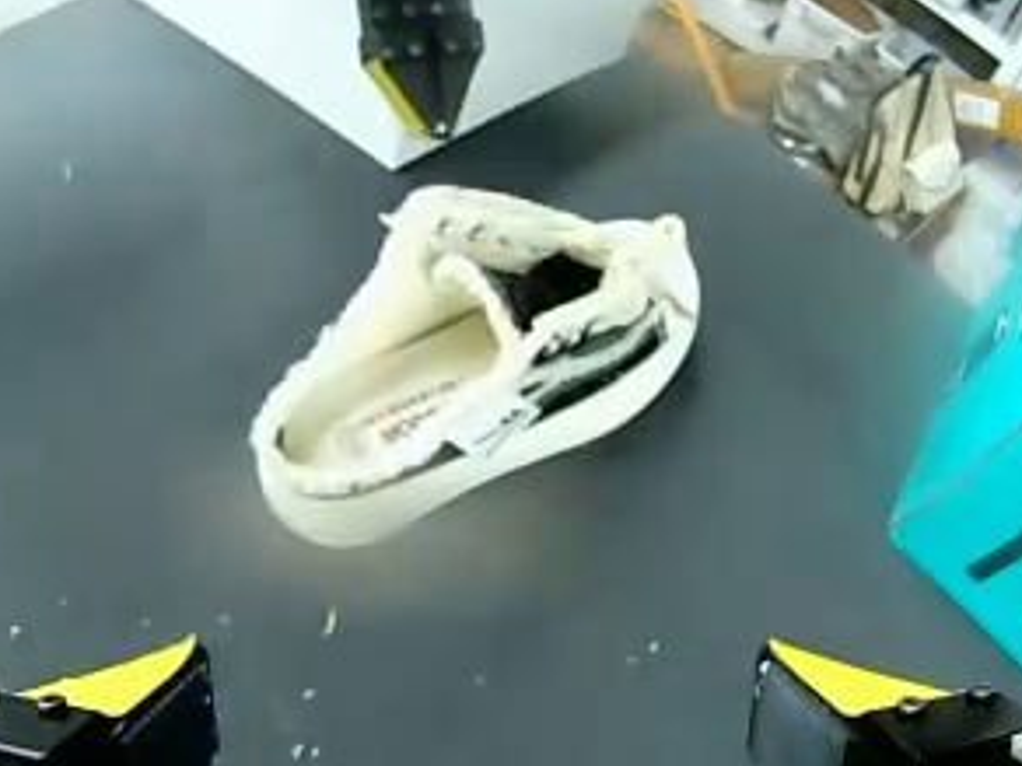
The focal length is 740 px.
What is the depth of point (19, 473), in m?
0.307
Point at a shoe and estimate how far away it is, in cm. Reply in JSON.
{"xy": [512, 330], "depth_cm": 30.2}
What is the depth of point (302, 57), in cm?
44.4
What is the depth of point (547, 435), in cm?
35.7
